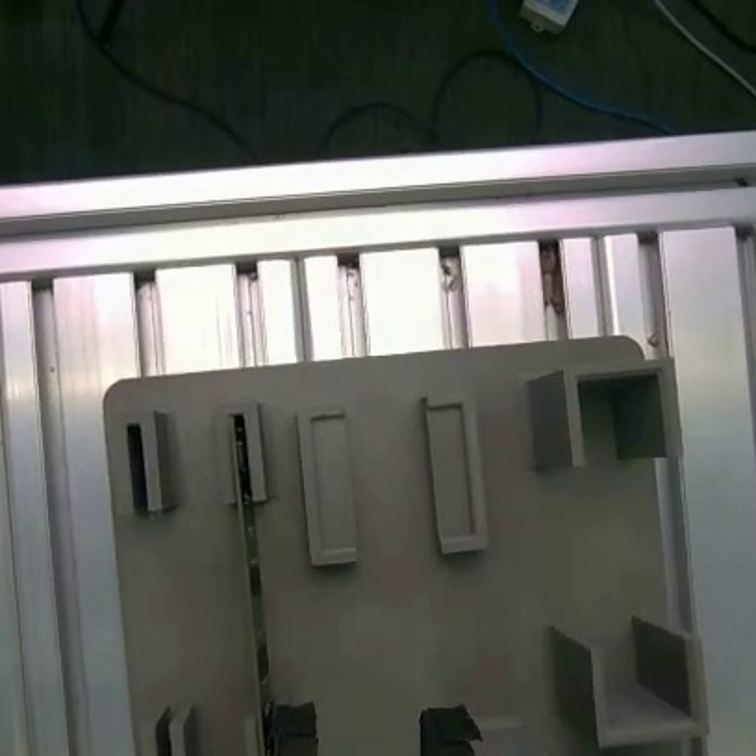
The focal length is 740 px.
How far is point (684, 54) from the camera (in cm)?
113.7
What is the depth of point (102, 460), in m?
0.283
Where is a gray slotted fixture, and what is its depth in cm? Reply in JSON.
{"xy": [427, 566], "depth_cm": 27.7}
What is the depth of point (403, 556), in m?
0.276
